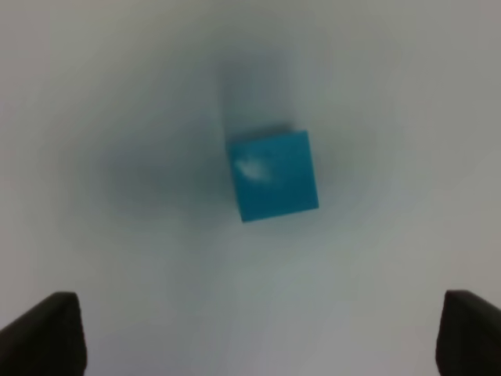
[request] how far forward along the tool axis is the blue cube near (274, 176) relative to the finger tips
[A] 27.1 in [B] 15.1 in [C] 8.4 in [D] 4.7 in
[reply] D
